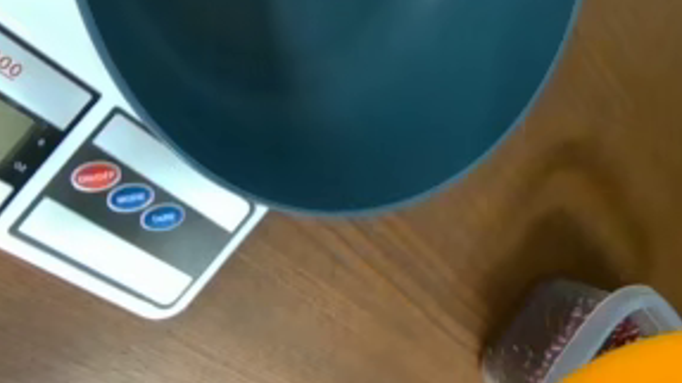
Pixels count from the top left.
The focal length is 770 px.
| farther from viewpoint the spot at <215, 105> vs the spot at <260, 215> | spot at <260, 215> |
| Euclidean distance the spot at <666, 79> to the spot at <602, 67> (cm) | 6.7 |
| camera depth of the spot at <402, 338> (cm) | 41.8 |
